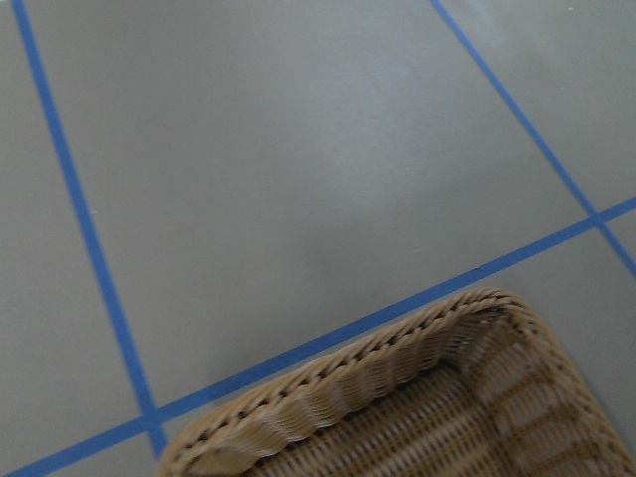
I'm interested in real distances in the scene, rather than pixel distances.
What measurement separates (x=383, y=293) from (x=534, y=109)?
258mm

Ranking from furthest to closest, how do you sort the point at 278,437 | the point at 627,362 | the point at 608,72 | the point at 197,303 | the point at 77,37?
the point at 608,72, the point at 77,37, the point at 627,362, the point at 197,303, the point at 278,437

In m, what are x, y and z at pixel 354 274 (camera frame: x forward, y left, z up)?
(0.362, -0.028, -0.027)

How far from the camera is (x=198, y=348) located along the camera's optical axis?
1.064ft

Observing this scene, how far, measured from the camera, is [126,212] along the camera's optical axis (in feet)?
1.18

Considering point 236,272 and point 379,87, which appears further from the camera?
point 379,87

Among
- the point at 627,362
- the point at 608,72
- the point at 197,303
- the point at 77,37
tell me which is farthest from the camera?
the point at 608,72

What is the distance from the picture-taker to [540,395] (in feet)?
0.94

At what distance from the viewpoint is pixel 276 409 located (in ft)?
0.82

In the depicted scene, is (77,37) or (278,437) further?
(77,37)

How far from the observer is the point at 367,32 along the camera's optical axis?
1.552 ft

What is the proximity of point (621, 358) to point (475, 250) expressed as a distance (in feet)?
0.46

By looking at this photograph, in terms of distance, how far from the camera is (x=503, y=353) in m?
0.30

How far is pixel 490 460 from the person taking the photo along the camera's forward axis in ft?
0.98

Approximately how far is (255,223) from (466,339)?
0.590ft

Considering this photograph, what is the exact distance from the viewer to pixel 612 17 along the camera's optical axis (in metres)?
0.54

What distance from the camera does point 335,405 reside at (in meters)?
0.28

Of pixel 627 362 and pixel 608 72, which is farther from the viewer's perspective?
pixel 608 72

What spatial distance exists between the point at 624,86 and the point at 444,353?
382 millimetres

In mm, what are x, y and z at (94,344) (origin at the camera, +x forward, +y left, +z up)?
(316, 153, -71)

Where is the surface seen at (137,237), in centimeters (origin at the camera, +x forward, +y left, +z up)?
(35.2, 13.7, 0.3)

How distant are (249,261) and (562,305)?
0.26m

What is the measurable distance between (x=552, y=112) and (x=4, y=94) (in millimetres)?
504
